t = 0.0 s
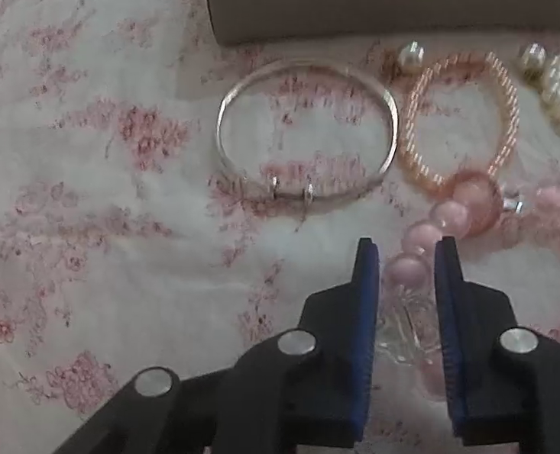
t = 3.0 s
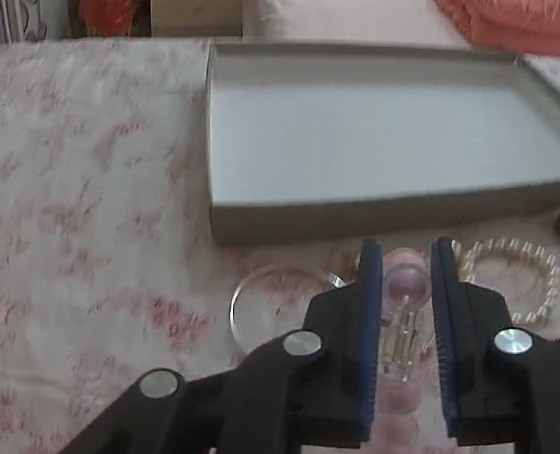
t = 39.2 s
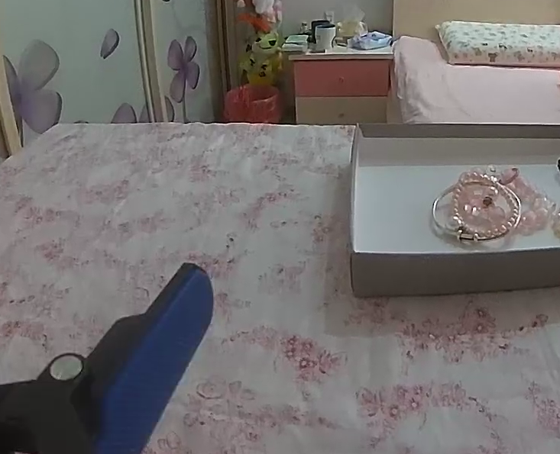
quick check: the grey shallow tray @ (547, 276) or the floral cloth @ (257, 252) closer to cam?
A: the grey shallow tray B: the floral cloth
A
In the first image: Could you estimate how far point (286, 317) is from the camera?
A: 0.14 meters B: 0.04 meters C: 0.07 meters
A
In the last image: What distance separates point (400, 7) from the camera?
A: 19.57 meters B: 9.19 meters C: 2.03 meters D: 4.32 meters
C
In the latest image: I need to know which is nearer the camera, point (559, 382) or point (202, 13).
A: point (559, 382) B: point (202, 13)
A
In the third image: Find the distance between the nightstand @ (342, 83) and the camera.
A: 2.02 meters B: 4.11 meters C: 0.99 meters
A
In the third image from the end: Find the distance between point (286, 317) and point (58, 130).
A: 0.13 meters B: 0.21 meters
A
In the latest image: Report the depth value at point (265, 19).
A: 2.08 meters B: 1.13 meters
A
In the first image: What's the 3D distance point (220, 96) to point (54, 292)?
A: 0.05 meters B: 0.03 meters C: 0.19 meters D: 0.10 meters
D
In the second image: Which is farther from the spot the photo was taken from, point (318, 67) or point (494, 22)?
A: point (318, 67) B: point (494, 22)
B
